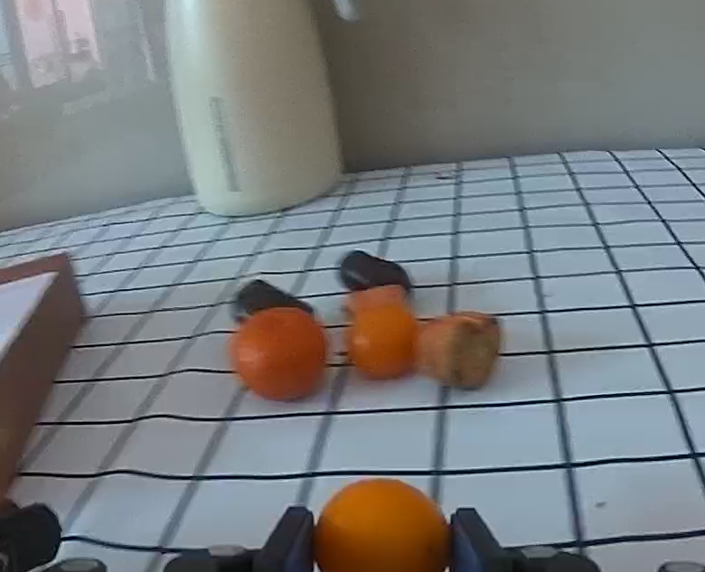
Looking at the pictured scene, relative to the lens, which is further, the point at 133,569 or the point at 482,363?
the point at 482,363

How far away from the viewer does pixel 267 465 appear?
25.2 centimetres

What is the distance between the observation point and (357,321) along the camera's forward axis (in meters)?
0.298

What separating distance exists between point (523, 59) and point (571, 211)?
0.203 metres

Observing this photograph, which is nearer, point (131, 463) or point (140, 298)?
point (131, 463)

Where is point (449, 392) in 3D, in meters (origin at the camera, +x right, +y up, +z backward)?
(0.040, -0.044, -0.277)

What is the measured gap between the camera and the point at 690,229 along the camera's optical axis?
1.316ft

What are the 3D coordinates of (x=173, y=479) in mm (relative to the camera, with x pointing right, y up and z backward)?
(-72, -75, -253)

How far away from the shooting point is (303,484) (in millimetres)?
239

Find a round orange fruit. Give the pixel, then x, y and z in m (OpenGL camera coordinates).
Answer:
(383,543), at (0.006, -0.050, -0.126)

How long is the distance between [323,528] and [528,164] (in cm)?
50.0

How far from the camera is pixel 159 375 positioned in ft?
1.104

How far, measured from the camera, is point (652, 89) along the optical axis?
0.573 metres

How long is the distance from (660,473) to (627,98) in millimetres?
470

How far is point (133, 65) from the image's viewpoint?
64.7 centimetres

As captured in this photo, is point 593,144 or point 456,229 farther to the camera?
point 593,144

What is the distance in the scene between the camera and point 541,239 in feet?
1.369

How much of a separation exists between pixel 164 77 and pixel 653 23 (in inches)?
18.66
